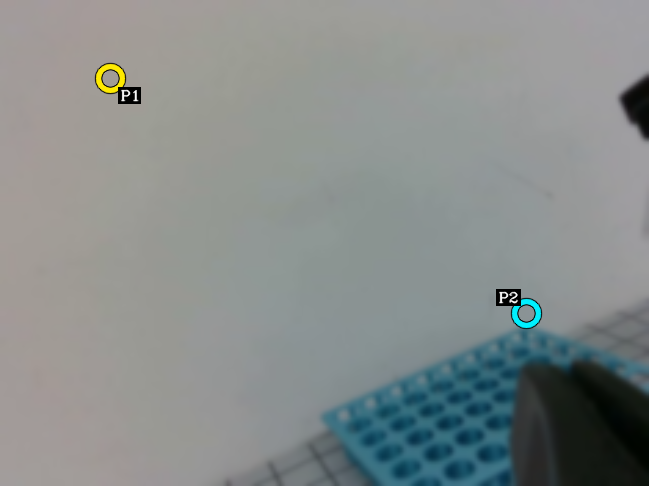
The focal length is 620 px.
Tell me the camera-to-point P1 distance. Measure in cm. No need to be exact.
56 cm
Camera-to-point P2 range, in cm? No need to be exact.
79 cm
